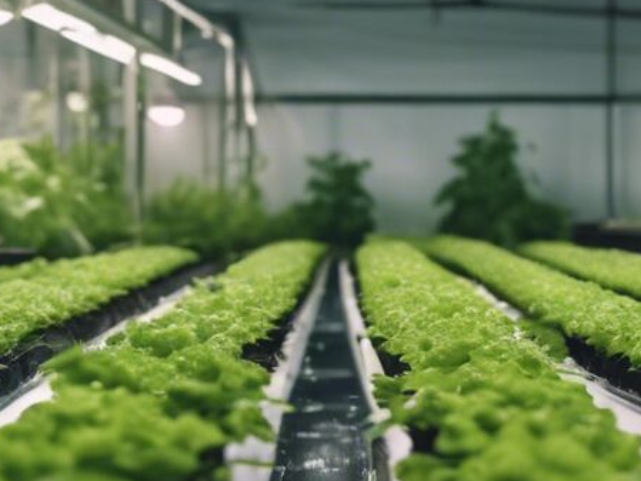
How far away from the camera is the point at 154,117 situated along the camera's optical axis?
9268mm

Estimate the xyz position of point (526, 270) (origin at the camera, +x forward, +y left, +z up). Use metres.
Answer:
(4.82, -0.81, -0.12)

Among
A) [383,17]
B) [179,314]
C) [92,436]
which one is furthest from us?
[383,17]

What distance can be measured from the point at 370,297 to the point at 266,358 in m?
1.10

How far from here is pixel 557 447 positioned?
1.28 meters

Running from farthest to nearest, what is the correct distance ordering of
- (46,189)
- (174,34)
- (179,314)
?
(174,34)
(46,189)
(179,314)

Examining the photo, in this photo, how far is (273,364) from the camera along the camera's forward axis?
2.73m

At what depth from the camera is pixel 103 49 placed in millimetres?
6003

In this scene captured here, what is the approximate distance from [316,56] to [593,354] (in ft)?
33.1

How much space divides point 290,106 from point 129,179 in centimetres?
345

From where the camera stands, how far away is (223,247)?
833 centimetres

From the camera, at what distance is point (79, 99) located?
10769 millimetres

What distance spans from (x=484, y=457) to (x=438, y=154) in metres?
11.7

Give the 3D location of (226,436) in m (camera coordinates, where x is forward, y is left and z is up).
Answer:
(1.64, 0.13, -0.27)

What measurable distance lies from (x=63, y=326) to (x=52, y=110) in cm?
838

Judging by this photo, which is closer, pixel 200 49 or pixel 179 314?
pixel 179 314

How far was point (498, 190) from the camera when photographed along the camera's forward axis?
1136 cm

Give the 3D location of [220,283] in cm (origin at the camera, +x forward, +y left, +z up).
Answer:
(382, 32, -14)

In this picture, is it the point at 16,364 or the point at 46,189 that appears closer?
the point at 16,364

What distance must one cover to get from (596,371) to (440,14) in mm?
10129

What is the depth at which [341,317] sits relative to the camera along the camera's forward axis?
18.5 ft

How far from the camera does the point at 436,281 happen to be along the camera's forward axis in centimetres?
396

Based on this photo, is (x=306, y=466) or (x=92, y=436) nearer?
(x=92, y=436)
